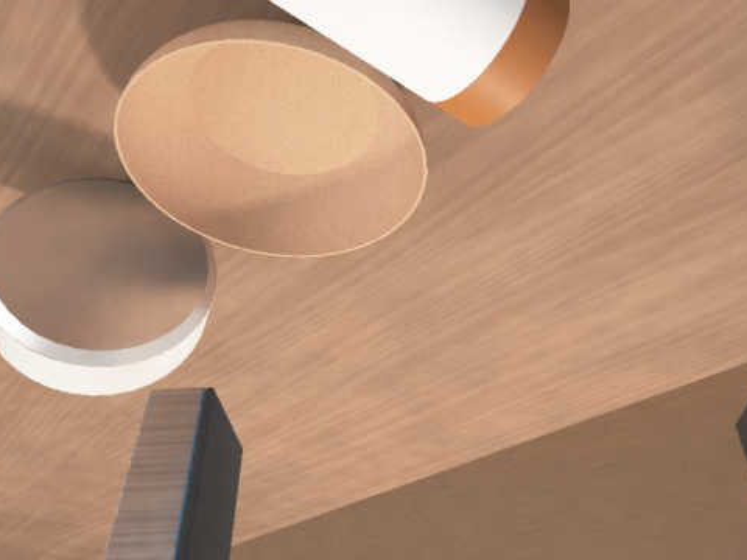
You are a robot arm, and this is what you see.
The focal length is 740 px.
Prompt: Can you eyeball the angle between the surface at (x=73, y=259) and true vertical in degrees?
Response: 0

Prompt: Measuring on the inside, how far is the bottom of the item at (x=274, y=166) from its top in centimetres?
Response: 3

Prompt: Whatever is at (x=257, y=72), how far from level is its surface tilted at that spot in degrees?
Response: 0

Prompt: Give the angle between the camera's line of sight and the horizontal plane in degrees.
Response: 34

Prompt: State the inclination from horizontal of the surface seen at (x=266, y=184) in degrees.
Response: 40

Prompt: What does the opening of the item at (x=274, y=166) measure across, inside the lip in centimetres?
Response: 10

